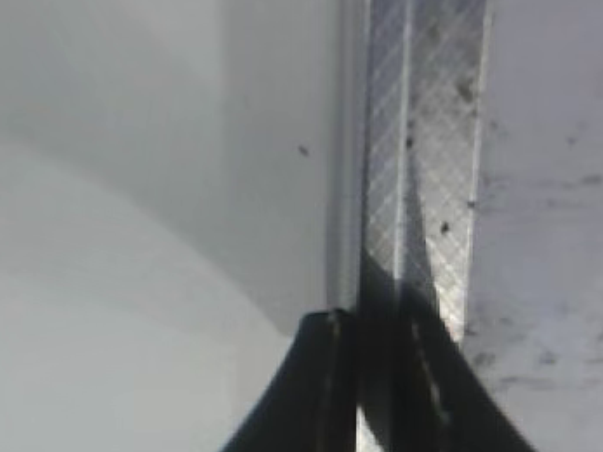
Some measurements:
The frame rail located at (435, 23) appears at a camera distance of 12 cm.
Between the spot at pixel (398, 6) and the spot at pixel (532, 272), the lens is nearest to the spot at pixel (398, 6).
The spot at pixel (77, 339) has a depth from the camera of 14 cm.
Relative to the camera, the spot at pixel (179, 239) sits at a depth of 13 cm.
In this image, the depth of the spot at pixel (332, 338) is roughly 11 cm.
